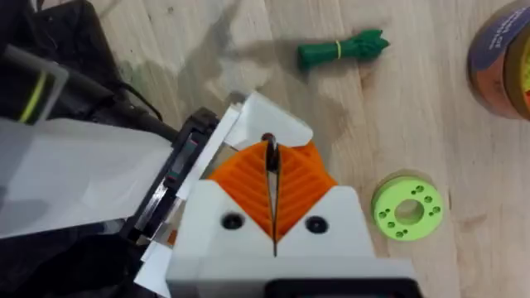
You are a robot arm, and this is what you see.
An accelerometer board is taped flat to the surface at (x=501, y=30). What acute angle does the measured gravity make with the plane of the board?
8°
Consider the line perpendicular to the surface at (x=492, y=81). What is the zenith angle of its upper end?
82°
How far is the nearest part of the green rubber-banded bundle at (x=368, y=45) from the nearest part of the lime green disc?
153 mm
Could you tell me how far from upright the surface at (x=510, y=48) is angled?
1°
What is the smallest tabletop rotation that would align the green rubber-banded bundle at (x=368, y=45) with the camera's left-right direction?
13°
